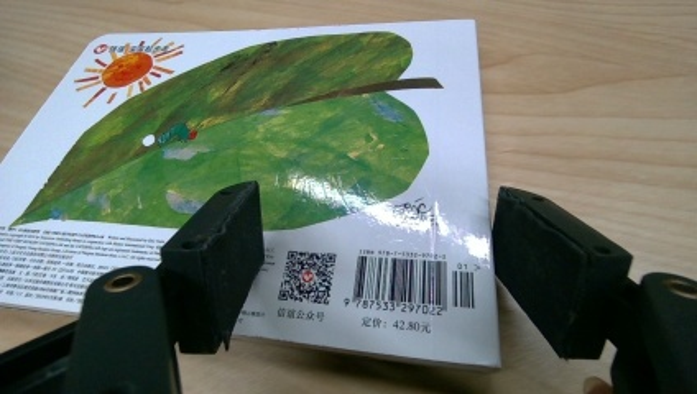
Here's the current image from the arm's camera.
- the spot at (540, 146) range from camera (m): 0.130
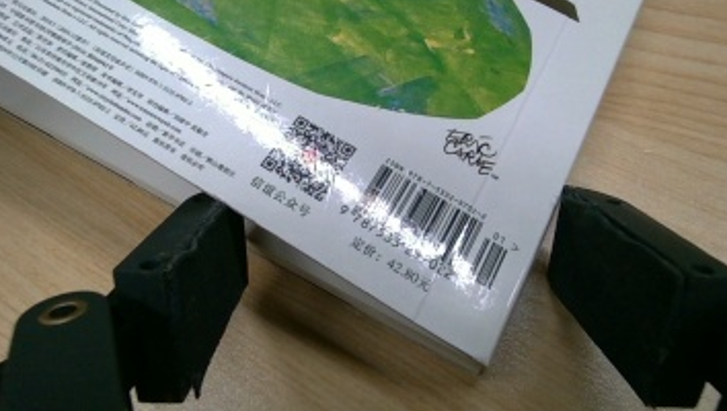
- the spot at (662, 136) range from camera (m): 0.120
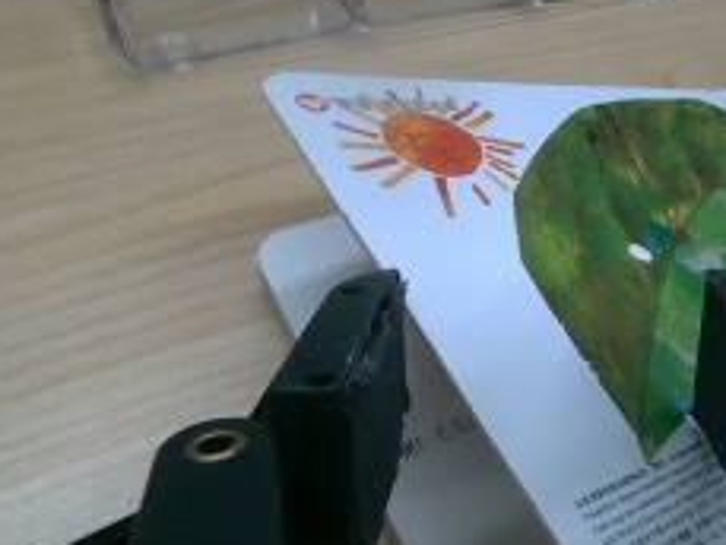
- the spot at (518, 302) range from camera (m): 0.118
